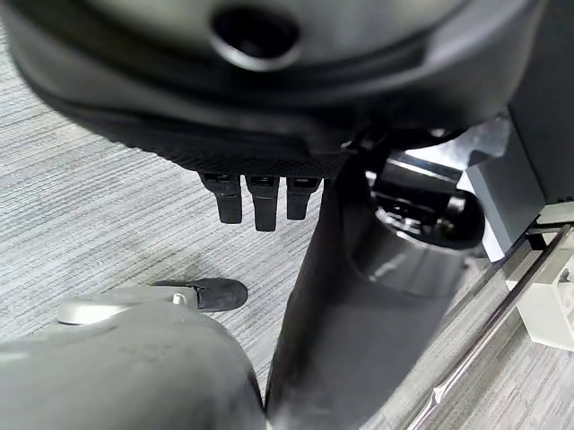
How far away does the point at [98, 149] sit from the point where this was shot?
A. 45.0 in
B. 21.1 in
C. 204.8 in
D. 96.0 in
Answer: B
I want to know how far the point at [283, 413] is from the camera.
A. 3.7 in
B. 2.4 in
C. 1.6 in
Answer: A
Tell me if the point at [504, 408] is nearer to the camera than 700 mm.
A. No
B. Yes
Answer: A
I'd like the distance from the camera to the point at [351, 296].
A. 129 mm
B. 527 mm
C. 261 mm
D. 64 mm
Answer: D
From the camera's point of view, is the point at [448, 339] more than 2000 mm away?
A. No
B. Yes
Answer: A
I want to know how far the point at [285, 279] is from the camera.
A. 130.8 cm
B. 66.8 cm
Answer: B
